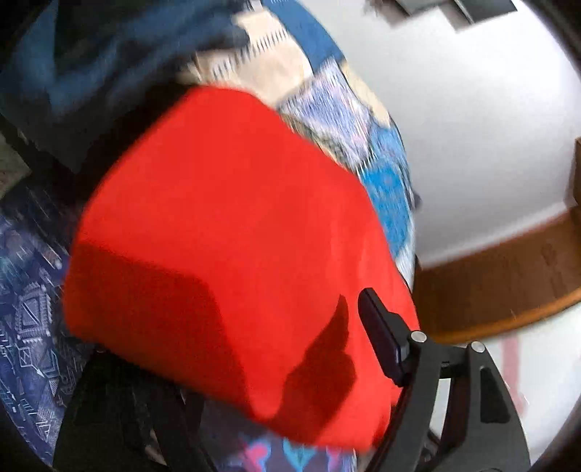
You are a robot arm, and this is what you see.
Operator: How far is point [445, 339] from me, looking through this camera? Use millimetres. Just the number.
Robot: 861
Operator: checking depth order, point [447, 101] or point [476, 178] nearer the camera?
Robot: point [447, 101]
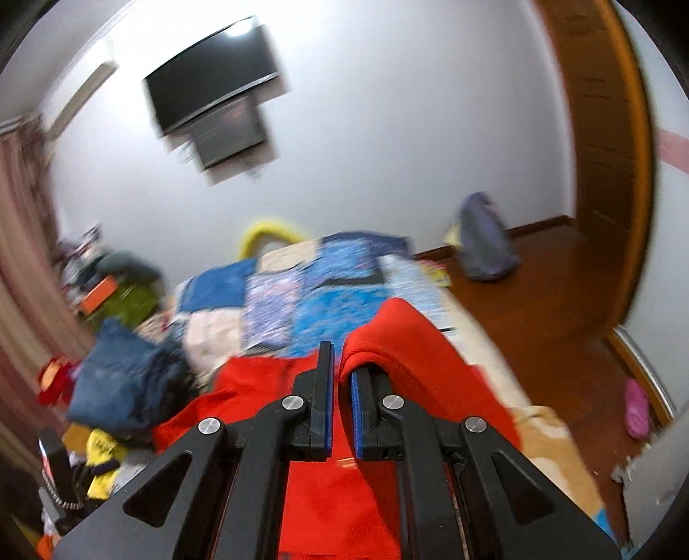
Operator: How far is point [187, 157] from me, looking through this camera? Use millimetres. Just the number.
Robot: 1225
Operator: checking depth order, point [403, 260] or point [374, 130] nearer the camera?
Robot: point [403, 260]
